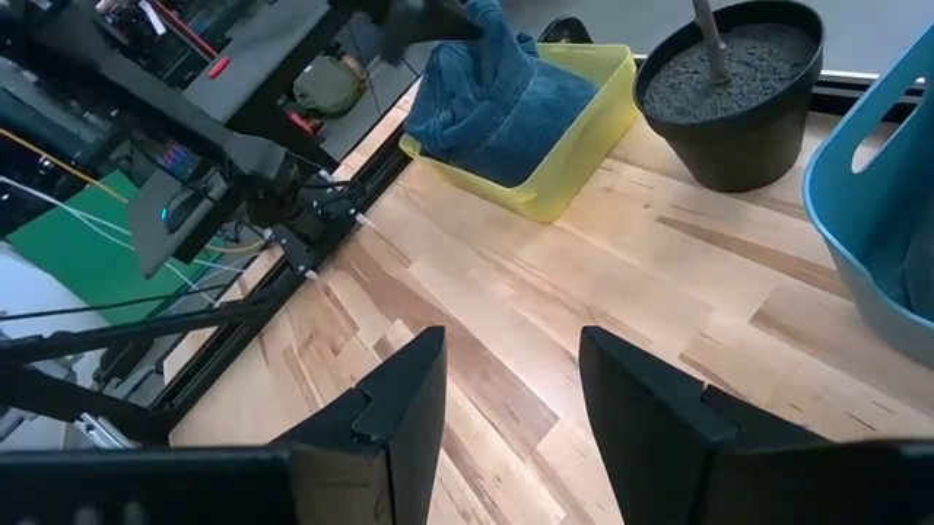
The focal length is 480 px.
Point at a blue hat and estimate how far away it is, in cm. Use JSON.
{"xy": [504, 94], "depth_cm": 48.7}
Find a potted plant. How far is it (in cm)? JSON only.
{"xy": [730, 88], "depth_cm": 33.0}
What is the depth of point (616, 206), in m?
0.44
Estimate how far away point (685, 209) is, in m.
0.40
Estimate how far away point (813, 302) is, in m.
0.30
